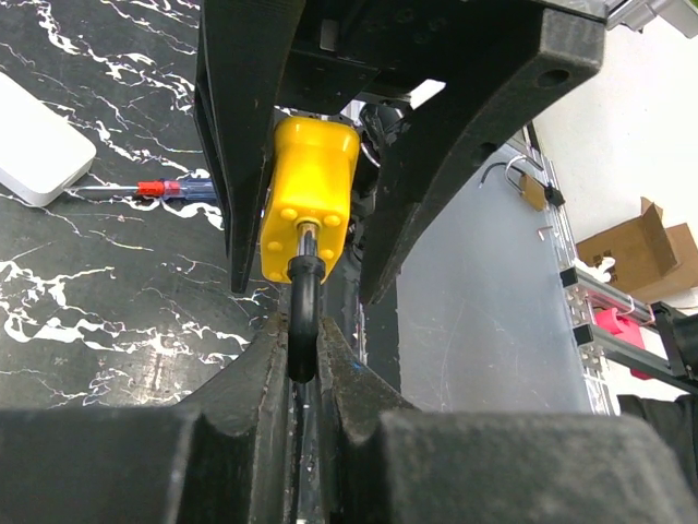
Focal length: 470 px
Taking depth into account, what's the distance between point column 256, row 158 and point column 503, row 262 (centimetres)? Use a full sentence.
The estimated distance from point column 503, row 262 to point column 256, row 158 is 67.6 centimetres.
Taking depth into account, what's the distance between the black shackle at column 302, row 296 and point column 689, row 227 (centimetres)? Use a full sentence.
The estimated distance from point column 689, row 227 to the black shackle at column 302, row 296 is 256.2 centimetres.
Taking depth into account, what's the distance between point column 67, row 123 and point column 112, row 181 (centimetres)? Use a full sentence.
The estimated distance from point column 112, row 181 to point column 67, row 123 is 5.9 centimetres.
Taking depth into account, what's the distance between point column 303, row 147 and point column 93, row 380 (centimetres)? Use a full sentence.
The estimated distance from point column 93, row 380 to point column 303, row 147 is 28.4 centimetres.
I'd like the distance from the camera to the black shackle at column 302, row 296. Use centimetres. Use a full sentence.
The distance between the lens and the black shackle at column 302, row 296 is 12.5 centimetres.
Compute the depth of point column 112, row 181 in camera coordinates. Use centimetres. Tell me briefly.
The depth of point column 112, row 181 is 40.5 centimetres.
